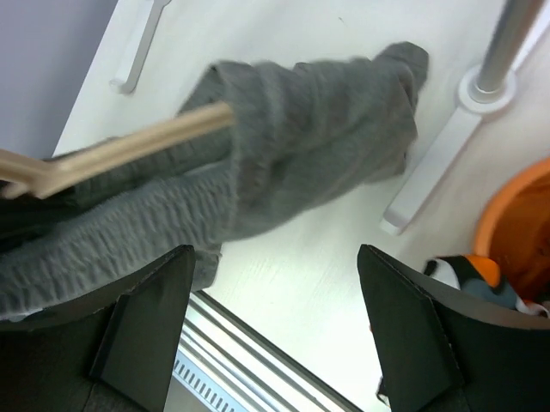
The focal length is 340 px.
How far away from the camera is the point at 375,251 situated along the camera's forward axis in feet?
0.435

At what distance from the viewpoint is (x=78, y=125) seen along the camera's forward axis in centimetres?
61.5

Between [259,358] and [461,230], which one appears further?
[259,358]

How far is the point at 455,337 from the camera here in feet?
0.227

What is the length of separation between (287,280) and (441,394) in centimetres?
38.6

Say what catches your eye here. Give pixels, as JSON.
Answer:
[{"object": "dark grey shorts", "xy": [317, 146]}]

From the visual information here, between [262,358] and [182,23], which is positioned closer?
[262,358]

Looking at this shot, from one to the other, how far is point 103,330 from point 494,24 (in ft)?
1.589

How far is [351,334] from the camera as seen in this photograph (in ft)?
1.390

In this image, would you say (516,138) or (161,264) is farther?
(516,138)

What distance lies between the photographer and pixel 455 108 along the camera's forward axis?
1.286 feet

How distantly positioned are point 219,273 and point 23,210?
33.1cm

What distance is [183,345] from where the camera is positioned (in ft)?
1.673

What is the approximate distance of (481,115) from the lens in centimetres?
36.6

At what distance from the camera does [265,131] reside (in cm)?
17.7

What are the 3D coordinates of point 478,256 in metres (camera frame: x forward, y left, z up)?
(0.231, -0.138, -0.032)

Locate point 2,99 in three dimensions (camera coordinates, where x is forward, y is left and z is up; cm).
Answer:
(55.7, 46.2, 18.4)
